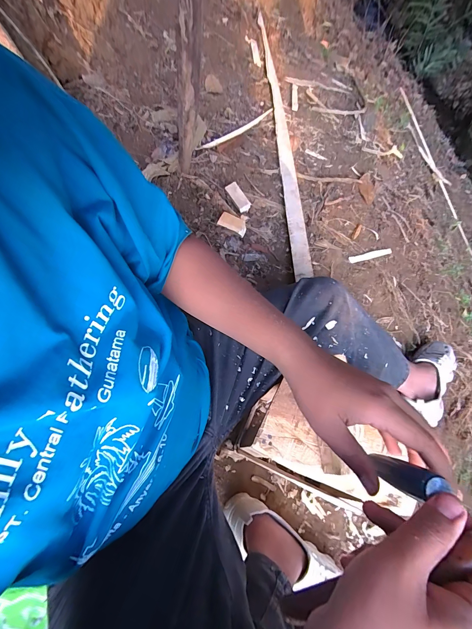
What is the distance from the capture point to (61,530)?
0.758 feet

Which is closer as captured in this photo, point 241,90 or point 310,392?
point 310,392

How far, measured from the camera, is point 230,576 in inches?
12.61

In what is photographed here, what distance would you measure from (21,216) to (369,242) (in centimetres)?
96.6

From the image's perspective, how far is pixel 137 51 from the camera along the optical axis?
1139mm

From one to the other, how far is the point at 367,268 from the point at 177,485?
2.653ft

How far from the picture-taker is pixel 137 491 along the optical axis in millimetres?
275

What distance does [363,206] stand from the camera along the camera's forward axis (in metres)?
1.000

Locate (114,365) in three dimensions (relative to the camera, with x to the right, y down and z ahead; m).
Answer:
(-0.095, 0.040, 0.224)

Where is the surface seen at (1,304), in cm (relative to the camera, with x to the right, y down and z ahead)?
(-14.1, -0.6, 17.2)

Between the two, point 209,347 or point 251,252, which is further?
point 251,252

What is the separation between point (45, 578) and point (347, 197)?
1130 mm

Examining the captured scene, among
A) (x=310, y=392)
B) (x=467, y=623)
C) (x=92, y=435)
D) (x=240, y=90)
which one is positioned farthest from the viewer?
(x=240, y=90)

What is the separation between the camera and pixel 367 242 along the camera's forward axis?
0.939 meters

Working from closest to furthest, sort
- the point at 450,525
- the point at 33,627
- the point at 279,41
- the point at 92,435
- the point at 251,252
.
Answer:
the point at 450,525 → the point at 92,435 → the point at 33,627 → the point at 251,252 → the point at 279,41

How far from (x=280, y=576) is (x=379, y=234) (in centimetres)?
95.5

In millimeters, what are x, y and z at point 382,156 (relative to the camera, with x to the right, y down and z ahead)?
(645, -699, 1259)

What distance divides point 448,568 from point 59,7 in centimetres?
154.5

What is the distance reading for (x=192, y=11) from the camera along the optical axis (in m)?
0.596

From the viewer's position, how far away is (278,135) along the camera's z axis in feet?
3.563

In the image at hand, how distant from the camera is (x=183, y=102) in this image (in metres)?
0.721

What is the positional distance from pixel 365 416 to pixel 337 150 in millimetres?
1183

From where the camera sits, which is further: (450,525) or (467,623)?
(450,525)
